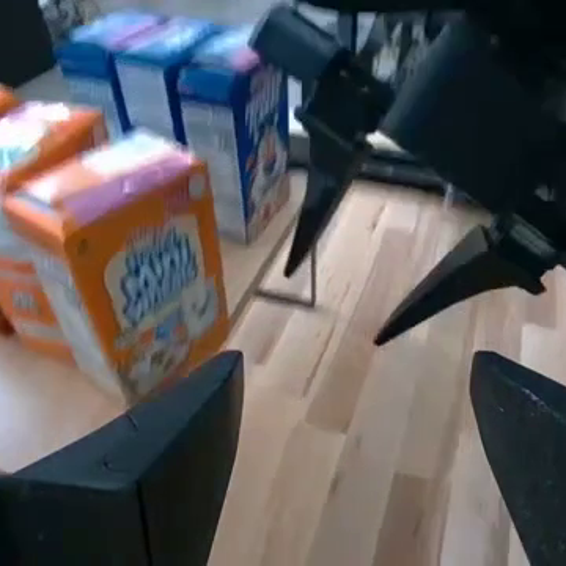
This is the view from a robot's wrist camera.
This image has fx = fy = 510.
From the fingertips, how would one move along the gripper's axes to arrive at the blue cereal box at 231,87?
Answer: Left by 2.4 inches, then up by 2.5 inches, then forward by 8.4 inches.
